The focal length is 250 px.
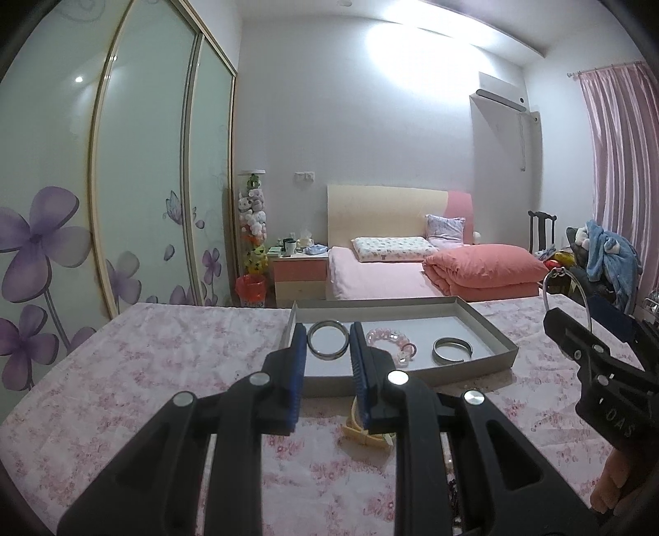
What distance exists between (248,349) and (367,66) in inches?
104.73

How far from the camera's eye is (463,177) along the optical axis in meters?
2.22

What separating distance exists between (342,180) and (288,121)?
767mm

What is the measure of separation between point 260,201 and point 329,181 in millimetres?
636

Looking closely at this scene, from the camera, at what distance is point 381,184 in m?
2.22

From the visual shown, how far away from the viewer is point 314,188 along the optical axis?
2.20 meters

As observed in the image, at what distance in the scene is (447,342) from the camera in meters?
0.36

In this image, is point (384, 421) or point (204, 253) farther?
point (204, 253)

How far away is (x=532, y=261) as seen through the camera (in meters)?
1.13

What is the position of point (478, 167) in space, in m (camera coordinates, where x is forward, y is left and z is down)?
(2.197, -1.590, -1.079)

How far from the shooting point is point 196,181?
144.9cm

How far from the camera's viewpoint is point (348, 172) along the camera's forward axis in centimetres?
218.2

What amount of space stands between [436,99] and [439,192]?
101.1 cm

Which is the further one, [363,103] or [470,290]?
[363,103]

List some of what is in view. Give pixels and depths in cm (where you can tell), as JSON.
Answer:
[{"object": "small silver ring-shaped bangle", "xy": [328, 346]}, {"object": "grey tray", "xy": [490, 330], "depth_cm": 34.5}]

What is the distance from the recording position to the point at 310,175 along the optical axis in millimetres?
2173

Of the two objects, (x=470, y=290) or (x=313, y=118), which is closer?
(x=470, y=290)

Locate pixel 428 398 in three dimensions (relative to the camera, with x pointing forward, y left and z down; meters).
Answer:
(0.063, -0.029, 0.038)
